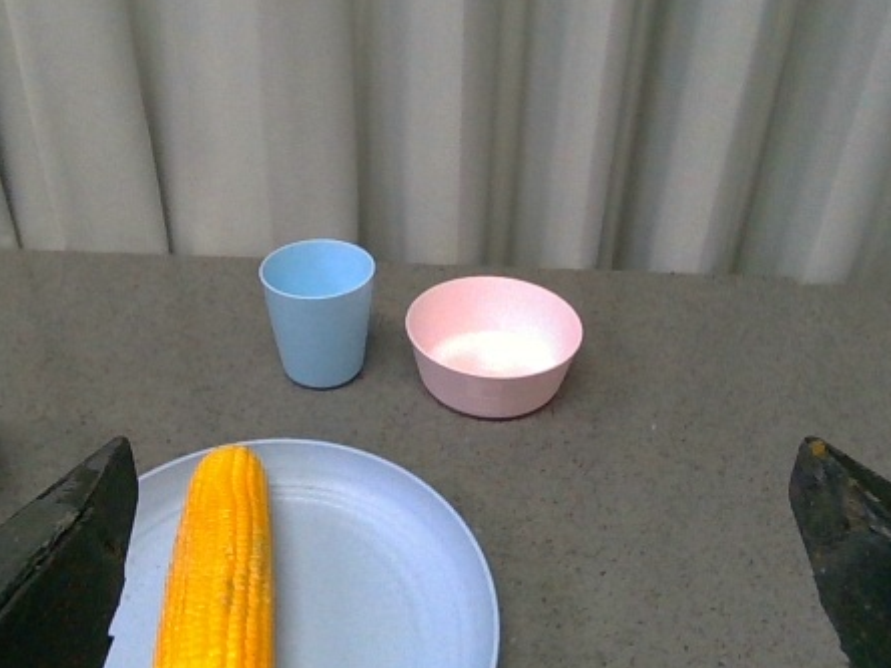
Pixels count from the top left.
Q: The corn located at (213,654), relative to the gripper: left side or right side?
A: left
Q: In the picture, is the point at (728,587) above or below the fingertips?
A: below
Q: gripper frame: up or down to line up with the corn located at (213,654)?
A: down
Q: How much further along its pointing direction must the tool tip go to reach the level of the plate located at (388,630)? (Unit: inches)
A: 6.9 in
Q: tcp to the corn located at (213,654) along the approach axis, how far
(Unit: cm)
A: 13.3 cm
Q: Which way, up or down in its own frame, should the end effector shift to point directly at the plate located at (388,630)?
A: down
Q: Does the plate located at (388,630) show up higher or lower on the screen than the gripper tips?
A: lower
